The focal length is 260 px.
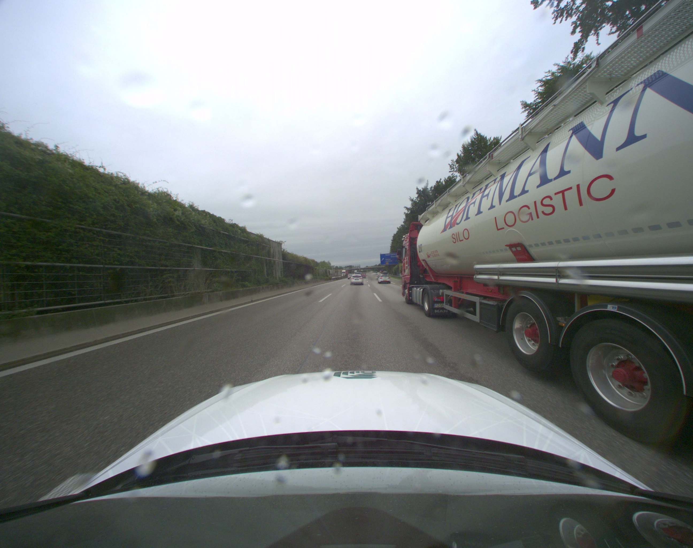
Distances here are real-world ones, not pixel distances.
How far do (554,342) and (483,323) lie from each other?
5.75 ft

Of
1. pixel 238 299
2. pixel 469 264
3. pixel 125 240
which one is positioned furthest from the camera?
pixel 238 299

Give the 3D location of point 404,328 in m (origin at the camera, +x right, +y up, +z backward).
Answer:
(1.46, -1.52, -7.07)

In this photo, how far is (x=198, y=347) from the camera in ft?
17.8

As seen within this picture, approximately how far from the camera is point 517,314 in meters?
3.94

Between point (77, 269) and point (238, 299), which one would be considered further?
point (238, 299)

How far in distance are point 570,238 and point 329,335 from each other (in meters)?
5.00

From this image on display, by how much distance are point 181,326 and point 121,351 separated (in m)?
2.51

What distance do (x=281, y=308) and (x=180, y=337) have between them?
540 centimetres

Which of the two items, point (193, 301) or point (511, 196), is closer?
point (511, 196)

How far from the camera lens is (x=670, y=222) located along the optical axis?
2105 mm

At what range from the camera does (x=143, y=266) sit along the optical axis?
867 centimetres

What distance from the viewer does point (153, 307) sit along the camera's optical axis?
8.23 m

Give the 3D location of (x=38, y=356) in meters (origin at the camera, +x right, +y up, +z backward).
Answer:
(-6.05, -1.61, -5.02)

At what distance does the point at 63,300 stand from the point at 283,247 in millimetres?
20006

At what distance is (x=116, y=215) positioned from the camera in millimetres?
7451

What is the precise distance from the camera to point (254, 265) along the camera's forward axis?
17.9 m

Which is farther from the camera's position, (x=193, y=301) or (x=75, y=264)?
(x=193, y=301)

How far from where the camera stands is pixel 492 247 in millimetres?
4839

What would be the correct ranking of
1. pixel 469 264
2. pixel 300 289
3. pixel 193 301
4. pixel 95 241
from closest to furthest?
pixel 469 264, pixel 95 241, pixel 193 301, pixel 300 289

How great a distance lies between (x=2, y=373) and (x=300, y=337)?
15.9 feet

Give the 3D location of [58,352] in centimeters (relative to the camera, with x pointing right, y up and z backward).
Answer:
(-594, -160, -525)

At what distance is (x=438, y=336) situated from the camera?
20.6 feet
